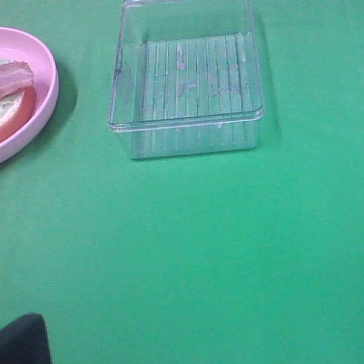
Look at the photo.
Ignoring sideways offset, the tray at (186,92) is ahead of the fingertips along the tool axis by 39.4 cm.
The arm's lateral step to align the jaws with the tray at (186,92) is 3.1 cm to the left.
